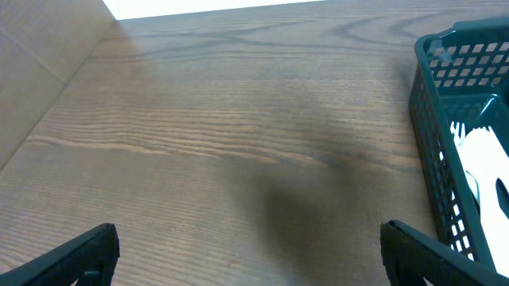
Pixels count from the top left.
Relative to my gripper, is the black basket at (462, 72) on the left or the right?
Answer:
right
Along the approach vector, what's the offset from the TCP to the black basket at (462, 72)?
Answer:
22.9 cm
